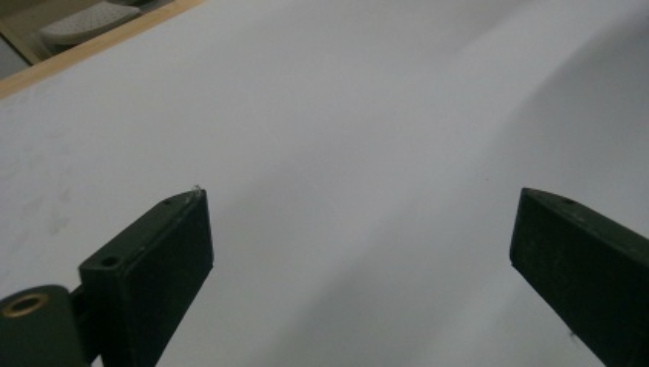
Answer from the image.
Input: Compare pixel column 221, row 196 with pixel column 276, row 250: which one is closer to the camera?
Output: pixel column 276, row 250
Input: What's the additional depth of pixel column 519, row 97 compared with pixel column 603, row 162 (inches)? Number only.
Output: 1.4
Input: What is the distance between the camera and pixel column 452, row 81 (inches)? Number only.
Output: 9.0
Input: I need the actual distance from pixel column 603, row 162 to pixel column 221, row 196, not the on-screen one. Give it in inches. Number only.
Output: 8.3
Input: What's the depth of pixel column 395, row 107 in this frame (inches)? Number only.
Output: 8.7
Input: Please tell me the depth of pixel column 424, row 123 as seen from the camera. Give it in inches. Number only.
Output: 8.2
